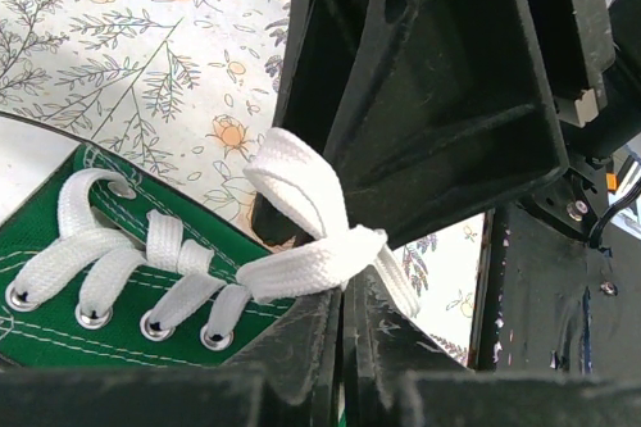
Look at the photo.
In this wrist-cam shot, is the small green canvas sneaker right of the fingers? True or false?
false

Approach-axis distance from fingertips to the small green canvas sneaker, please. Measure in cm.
0.7 cm

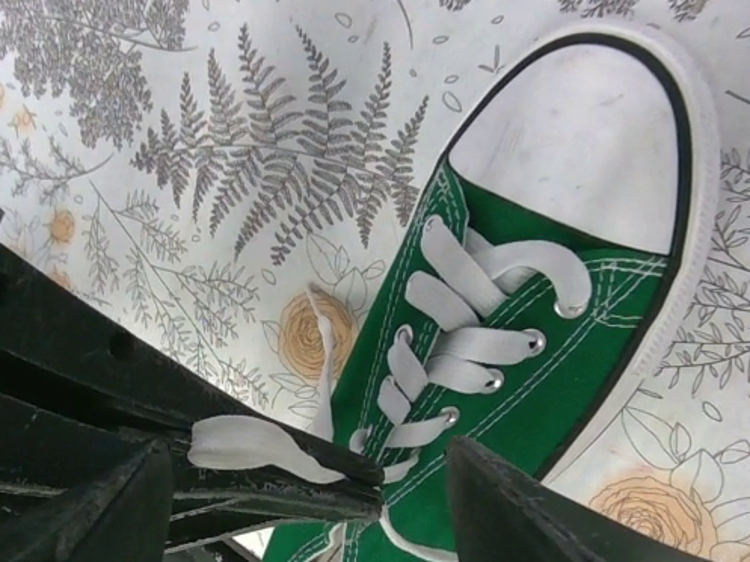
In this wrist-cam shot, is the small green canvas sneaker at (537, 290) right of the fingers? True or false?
true

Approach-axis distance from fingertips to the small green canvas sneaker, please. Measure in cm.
6.0 cm

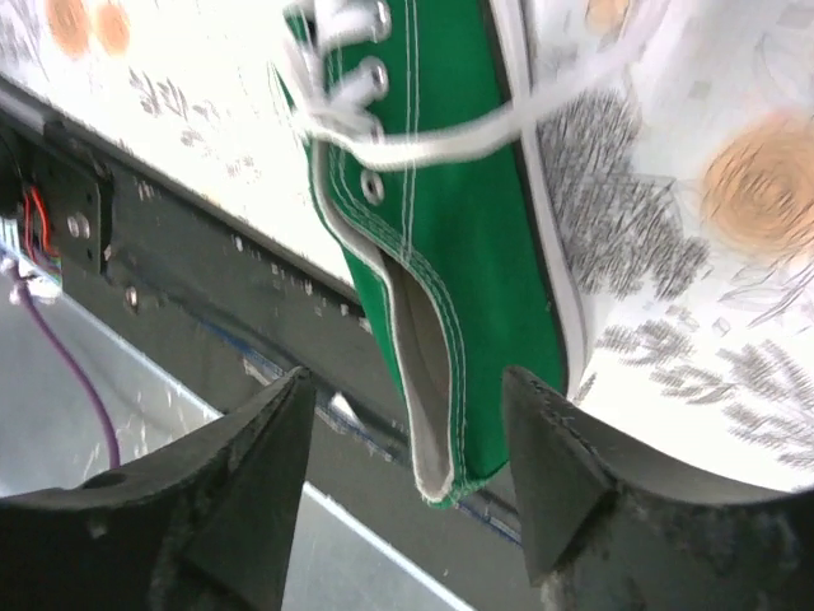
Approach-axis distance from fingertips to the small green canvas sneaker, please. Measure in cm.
8.4 cm

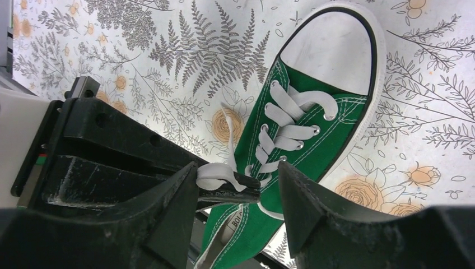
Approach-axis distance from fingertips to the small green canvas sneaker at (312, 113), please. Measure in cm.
4.9 cm

